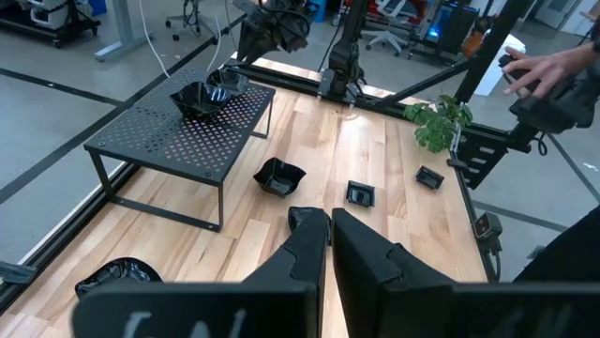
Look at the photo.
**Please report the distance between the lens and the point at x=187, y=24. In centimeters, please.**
308.4 cm

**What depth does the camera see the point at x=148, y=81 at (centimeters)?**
237.4 cm

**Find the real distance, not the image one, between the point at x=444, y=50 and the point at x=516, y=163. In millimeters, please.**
1806 mm

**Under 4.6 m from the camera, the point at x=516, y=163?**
Yes

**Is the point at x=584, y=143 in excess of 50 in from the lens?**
Yes

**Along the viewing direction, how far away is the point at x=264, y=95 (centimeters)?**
64.8 cm

